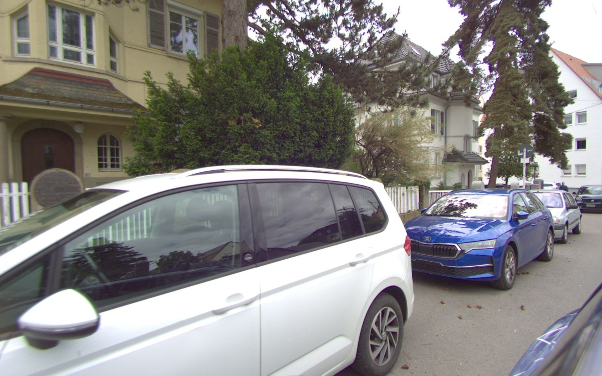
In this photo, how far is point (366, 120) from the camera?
10070 millimetres

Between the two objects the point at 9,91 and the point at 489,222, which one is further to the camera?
the point at 9,91

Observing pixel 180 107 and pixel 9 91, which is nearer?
pixel 180 107

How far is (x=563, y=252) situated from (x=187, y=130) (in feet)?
27.9

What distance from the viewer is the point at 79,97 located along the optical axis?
818 centimetres

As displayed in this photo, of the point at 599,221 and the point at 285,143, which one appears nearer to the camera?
the point at 285,143

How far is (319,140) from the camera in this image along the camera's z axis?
23.2ft

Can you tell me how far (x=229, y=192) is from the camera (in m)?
1.76

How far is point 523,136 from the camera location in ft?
62.6

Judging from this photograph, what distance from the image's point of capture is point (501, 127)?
65.4 ft

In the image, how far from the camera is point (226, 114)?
18.1ft

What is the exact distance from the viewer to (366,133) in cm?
995

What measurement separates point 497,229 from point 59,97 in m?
9.90

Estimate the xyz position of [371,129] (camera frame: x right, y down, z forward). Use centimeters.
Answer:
(246, -175, 1032)

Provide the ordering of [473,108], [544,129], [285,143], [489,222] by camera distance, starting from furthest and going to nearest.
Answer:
[473,108] > [544,129] > [285,143] > [489,222]

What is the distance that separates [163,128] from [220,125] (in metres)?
1.10

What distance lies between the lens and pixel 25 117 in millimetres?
8064

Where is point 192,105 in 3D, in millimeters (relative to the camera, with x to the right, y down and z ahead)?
(-2049, -1486, 6074)

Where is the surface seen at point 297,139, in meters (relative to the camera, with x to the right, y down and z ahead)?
(0.01, -0.91, 6.59)

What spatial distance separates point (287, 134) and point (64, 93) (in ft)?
20.6

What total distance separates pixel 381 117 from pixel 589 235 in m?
6.98

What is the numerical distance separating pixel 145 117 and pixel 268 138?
3.09 meters

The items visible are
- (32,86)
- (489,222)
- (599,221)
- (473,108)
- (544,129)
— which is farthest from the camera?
(473,108)
